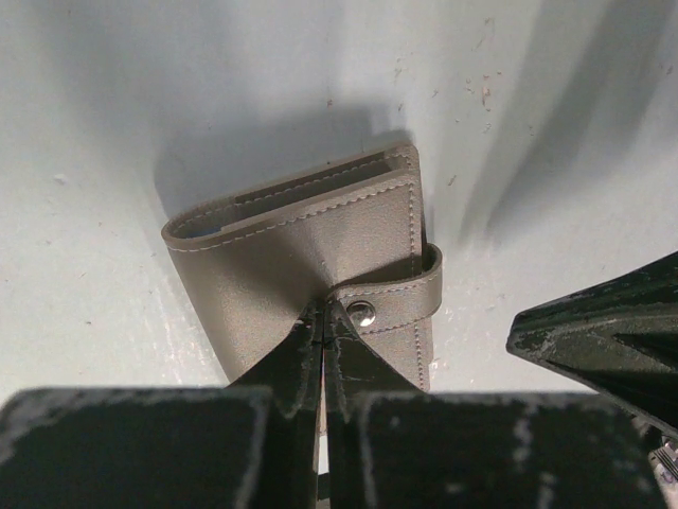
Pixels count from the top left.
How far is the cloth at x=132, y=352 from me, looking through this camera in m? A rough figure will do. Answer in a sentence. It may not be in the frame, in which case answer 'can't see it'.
can't see it
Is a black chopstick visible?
no
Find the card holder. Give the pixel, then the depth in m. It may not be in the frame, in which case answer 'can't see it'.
x=301, y=249, 0.13 m
